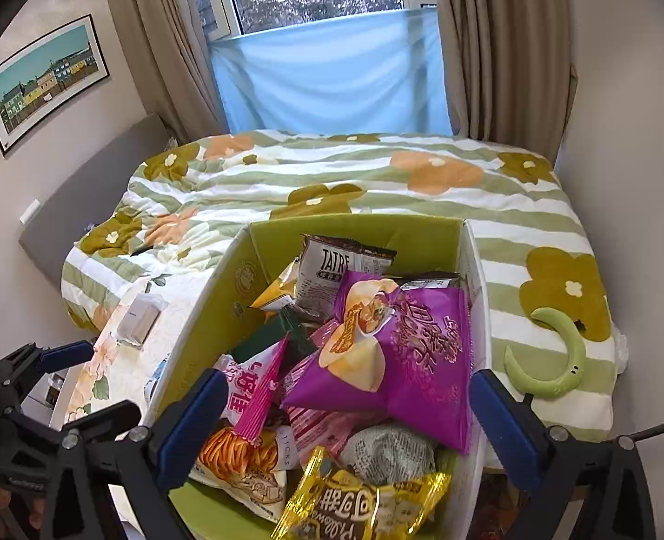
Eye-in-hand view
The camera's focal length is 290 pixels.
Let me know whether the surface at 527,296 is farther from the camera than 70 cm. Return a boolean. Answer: False
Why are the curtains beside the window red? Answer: The curtains aren't red; they are brownish-beige.
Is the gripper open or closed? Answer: The gripper is open.
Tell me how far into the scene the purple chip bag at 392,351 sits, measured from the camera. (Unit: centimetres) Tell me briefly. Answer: It's roughly 16.9 cm from the lens.
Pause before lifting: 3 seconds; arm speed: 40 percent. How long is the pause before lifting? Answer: 3 seconds
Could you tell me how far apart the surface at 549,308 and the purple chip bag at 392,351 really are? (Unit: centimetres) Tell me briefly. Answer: Best guess: 50.8 cm.
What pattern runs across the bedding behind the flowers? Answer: Stripes
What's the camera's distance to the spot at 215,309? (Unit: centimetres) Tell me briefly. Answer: Close to 28.1 cm.
